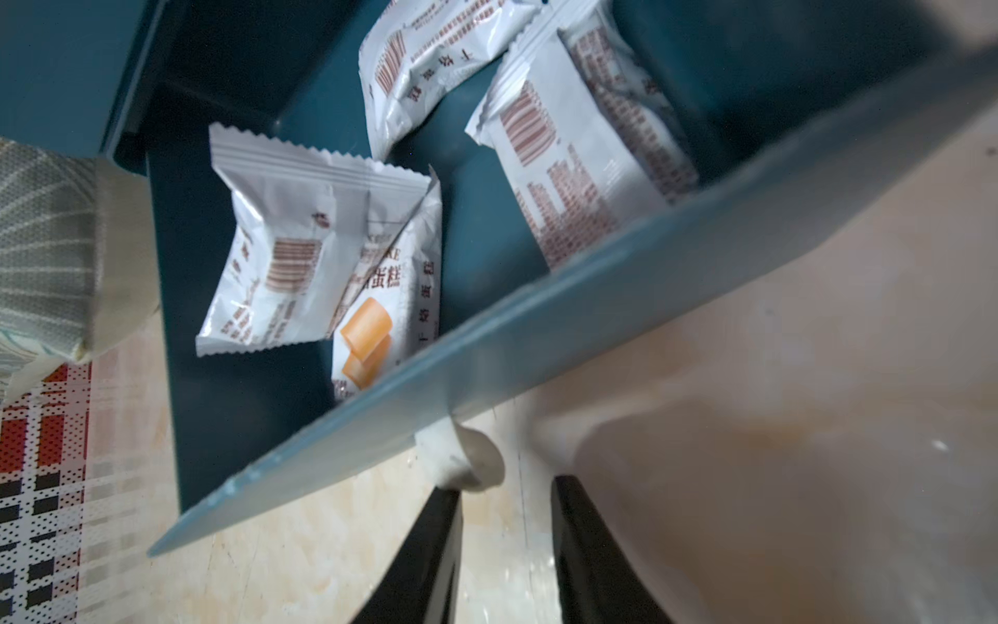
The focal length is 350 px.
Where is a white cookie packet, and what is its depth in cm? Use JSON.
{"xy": [324, 209], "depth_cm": 10.7}
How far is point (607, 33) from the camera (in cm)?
9.2
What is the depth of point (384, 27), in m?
0.12
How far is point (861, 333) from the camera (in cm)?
7.3
